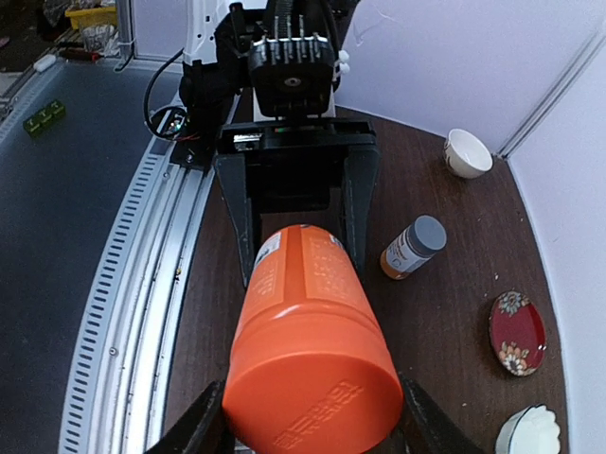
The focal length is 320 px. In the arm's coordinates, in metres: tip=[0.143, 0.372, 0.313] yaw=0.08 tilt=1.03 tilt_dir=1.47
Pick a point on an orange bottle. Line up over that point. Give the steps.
Orange bottle: pixel (312, 388)
Going straight down, the gripper lands at: (312, 396)
Error right in the picture ≈ -0.007 m
Error up in the picture ≈ 0.001 m
Picture right, in the arm's axes = (cos(yaw), sin(yaw)) = (cos(0.08), sin(0.08)) = (0.997, 0.080)
Picture up, in the arm's axes = (-sin(yaw), cos(yaw)) = (-0.080, 0.997)
Move = error right · picture right + error up · picture up = -0.007 · (0.997, 0.080) + 0.001 · (-0.080, 0.997) = (-0.007, 0.000) m
Goal = tip + move = (0.143, 0.372) + (-0.007, 0.000) = (0.136, 0.372) m
Length of the move = √((-0.007)² + 0.000²) = 0.007 m
Already lined up (within 0.02 m)? 0.007 < 0.02, so yes
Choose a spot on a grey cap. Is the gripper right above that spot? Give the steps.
Grey cap: pixel (428, 234)
Going straight down, the gripper lands at: (312, 396)
Error right in the picture ≈ 0.212 m
Error up in the picture ≈ 0.201 m
Picture right, in the arm's axes = (cos(yaw), sin(yaw)) = (cos(0.08), sin(0.08)) = (0.997, 0.080)
Picture up, in the arm's axes = (-sin(yaw), cos(yaw)) = (-0.080, 0.997)
Move = error right · picture right + error up · picture up = 0.212 · (0.997, 0.080) + 0.201 · (-0.080, 0.997) = (0.195, 0.217) m
Goal = tip + move = (0.143, 0.372) + (0.195, 0.217) = (0.338, 0.589) m
Length of the move = √(0.195² + 0.217²) = 0.292 m
Lined up (within 0.02 m)? 0.292 ≥ 0.02, so no
